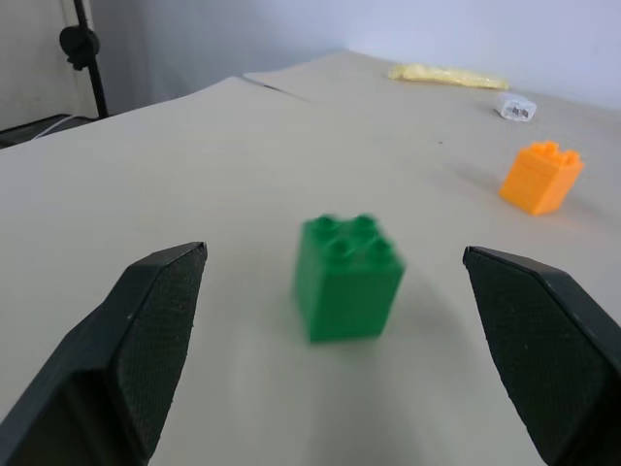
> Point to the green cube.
(347, 275)
